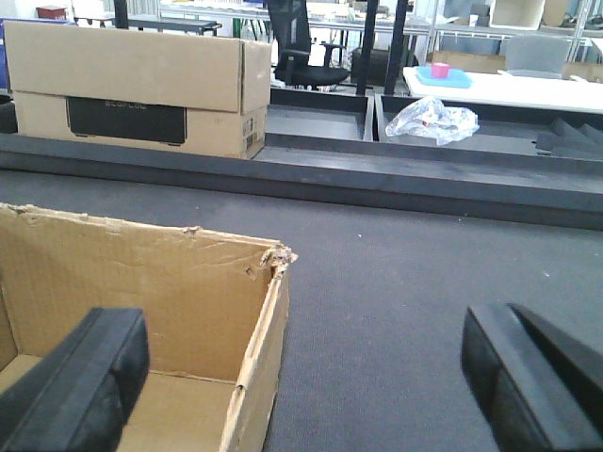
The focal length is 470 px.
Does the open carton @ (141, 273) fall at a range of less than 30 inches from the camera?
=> Yes.
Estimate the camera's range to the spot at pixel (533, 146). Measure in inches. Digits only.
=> 61.0
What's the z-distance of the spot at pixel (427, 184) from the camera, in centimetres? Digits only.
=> 88.2
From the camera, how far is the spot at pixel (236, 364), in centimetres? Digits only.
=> 49.5
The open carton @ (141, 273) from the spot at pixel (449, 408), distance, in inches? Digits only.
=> 14.2
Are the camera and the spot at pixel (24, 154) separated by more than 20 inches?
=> Yes.
